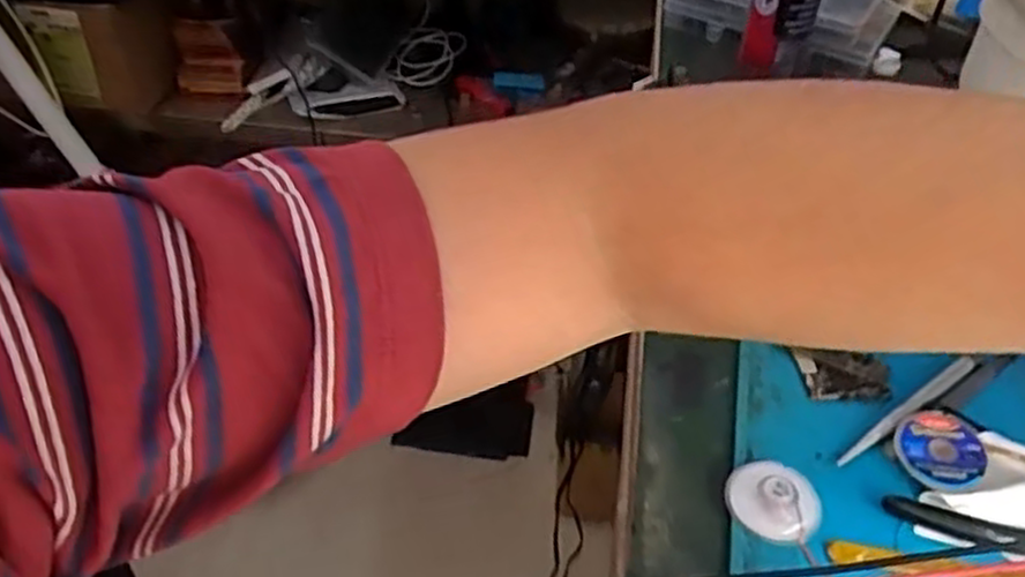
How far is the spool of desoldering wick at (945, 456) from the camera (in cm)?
42.5
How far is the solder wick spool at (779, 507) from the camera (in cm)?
41.2
